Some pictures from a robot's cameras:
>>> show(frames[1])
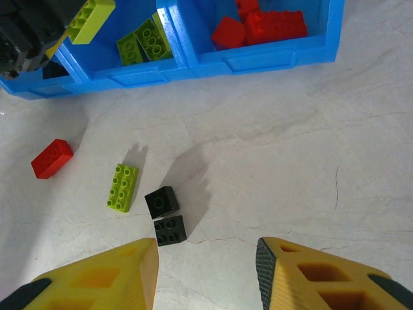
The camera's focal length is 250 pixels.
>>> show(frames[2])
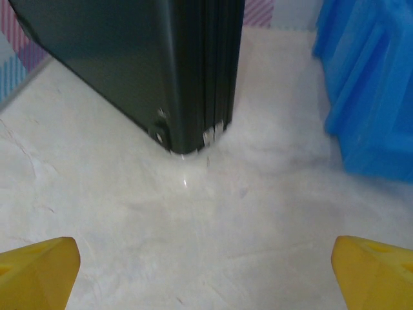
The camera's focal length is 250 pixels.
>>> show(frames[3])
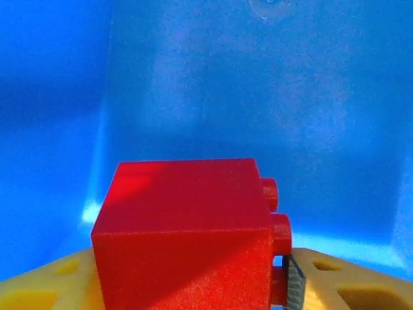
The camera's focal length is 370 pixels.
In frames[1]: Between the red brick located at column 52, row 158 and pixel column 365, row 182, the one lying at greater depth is the red brick located at column 52, row 158.
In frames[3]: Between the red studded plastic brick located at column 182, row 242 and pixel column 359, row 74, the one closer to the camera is the red studded plastic brick located at column 182, row 242.
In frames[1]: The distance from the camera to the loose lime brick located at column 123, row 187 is 35.0 cm.
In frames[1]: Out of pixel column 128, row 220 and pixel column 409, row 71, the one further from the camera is pixel column 128, row 220.
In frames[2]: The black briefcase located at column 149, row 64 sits 14.6 cm from the camera.
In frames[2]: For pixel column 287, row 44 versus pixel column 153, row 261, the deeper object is pixel column 287, row 44.
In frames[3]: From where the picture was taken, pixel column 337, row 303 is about 6.7 cm away.
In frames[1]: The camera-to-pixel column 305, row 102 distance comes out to 29.1 cm.
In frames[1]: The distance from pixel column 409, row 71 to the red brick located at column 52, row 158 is 47.6 cm.
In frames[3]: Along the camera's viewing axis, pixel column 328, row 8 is 14.4 cm out.
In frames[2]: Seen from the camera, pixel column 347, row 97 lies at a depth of 20.0 cm.
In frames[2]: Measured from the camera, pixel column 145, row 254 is 17.2 cm away.
